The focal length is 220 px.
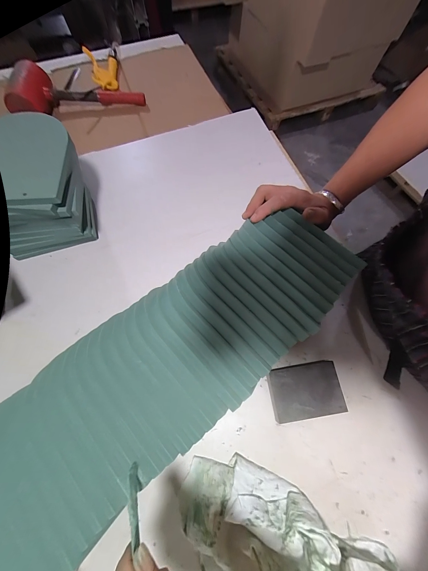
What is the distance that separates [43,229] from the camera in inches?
14.21

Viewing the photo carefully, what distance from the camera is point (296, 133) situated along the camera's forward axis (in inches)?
80.26

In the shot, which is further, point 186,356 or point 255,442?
point 255,442

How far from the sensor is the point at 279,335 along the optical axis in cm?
24.9

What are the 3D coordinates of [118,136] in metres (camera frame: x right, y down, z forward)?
(-0.261, -0.408, 0.603)

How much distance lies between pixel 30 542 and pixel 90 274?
1.074 feet

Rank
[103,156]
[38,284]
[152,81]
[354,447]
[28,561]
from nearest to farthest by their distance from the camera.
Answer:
[28,561] → [354,447] → [38,284] → [103,156] → [152,81]

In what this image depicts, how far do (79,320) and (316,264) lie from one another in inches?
15.05

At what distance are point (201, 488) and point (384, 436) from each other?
270mm

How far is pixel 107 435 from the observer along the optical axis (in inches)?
8.24

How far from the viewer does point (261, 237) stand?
0.30 meters

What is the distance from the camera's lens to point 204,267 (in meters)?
0.28

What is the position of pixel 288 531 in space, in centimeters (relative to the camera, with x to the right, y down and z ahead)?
(8.8, 28.9, 25.8)

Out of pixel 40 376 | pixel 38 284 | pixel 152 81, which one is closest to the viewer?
pixel 40 376

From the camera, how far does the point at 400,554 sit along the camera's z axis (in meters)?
0.28

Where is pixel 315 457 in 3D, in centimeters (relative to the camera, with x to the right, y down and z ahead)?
(14.4, 24.3, 31.2)

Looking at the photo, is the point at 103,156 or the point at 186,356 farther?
the point at 103,156

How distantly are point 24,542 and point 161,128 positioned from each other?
1304mm

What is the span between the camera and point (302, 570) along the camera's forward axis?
24.1 centimetres

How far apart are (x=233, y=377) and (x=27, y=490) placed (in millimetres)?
213

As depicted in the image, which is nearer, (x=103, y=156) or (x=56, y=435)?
(x=56, y=435)

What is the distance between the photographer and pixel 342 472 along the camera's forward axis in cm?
30.4

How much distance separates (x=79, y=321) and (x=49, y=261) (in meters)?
0.14
